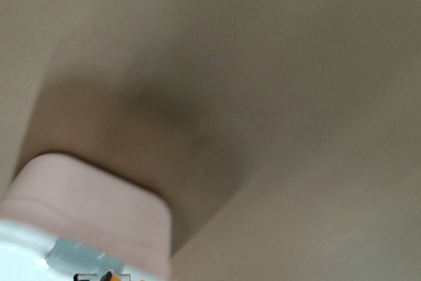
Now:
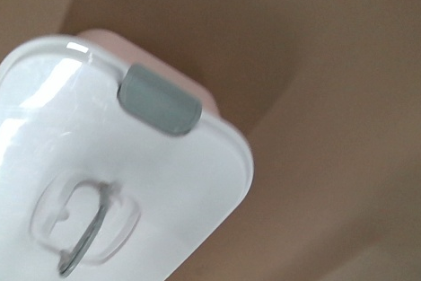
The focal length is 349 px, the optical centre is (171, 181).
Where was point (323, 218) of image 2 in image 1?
out of view
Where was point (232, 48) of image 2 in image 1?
[179, 161]
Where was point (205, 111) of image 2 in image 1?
[126, 269]
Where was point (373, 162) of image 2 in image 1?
[329, 246]
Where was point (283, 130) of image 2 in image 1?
[237, 221]
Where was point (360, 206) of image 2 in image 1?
[322, 277]
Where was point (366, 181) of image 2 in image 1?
[325, 259]
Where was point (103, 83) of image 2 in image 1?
[32, 257]
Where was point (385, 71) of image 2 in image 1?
[330, 180]
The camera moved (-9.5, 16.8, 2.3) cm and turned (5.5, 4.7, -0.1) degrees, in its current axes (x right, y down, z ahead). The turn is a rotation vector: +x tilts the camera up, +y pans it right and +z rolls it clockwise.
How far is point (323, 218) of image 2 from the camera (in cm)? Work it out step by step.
Same point in image 1: out of view, so can't triangulate
Estimated depth ≈ 54.7 cm
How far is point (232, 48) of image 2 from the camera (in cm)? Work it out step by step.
Same point in image 1: (179, 161)
Lens distortion: small
Without the rotation = (179, 161) rotated by (-5.5, -4.7, 0.1) degrees = (150, 195)
Shift in y = 195 − 48 = 147 px
Pixels from centre = 195 − 181 = 14 px
Depth = (focal length × move down − pixels from centre × move ahead) ÷ shift = (349 × 16.8 − 14 × 2.3) ÷ 147 = (5863.2 − 32.2) ÷ 147 = 5831 ÷ 147 = 39.7 cm
